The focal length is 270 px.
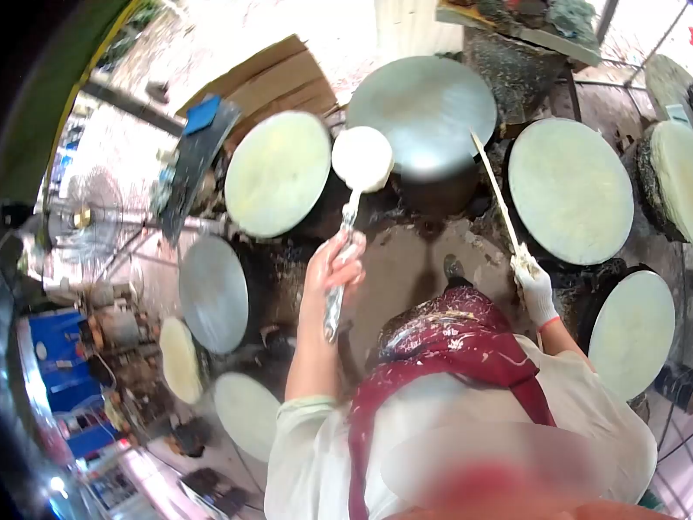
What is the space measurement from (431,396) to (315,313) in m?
0.185

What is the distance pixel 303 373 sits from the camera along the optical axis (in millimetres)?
371

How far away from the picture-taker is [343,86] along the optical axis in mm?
1598

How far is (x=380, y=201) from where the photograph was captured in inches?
49.86

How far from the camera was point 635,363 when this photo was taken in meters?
0.374

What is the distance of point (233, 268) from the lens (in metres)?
0.744

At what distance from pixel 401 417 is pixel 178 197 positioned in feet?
3.367

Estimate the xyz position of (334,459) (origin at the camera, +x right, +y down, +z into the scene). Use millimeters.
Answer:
(-20, 188, 203)

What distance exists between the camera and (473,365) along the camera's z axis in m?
0.258

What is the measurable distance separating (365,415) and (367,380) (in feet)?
0.221

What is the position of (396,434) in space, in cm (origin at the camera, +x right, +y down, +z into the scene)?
(3.9, 15.5, 19.8)

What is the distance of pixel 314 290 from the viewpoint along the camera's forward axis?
0.348m

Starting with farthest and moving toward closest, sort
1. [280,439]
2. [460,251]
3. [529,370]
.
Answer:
[460,251], [280,439], [529,370]

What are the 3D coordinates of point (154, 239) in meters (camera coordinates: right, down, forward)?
(-1.925, -0.236, 2.128)

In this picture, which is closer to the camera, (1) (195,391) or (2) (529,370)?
(2) (529,370)

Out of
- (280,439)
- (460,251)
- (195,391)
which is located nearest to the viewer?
(280,439)

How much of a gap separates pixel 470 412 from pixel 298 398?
270 millimetres

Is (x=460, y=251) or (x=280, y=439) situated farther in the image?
(x=460, y=251)

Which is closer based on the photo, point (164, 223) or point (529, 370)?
point (529, 370)

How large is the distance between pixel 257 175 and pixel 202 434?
2439 millimetres

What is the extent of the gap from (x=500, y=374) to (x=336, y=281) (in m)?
0.224

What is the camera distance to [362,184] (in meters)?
0.415

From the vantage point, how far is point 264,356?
88.3cm
